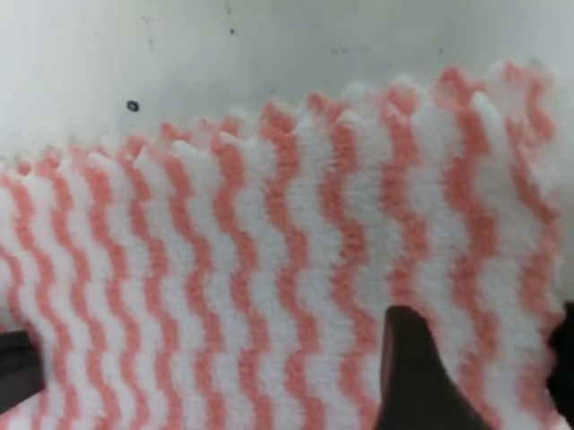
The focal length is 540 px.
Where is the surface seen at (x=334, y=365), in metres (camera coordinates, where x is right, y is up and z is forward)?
(0.015, -0.035, 0.141)

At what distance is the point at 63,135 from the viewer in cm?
16.1

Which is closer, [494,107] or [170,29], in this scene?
[494,107]

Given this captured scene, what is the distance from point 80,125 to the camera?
0.158 meters

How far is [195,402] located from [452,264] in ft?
0.273

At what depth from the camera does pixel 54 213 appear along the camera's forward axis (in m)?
0.162

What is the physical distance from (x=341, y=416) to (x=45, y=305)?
0.096 metres

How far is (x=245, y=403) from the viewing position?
154 mm

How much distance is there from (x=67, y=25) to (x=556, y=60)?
0.124 meters

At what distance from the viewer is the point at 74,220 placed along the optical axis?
160mm

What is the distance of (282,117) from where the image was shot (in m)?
0.134

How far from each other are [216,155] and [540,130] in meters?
0.075

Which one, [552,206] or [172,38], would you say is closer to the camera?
[552,206]

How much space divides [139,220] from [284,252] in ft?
0.143

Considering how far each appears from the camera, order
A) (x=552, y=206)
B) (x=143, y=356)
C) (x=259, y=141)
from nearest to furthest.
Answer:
(x=552, y=206)
(x=259, y=141)
(x=143, y=356)

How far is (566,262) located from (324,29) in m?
0.074

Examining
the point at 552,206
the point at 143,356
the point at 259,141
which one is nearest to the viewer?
the point at 552,206

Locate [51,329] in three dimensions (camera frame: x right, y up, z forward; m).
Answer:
(-0.070, -0.030, 0.172)

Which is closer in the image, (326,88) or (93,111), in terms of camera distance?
(326,88)

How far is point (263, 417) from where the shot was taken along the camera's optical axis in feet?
0.499

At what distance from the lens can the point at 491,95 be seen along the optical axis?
0.381 ft

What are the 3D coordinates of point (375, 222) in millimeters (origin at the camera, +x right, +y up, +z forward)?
(23, 2, 130)

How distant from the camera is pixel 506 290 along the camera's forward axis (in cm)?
12.0
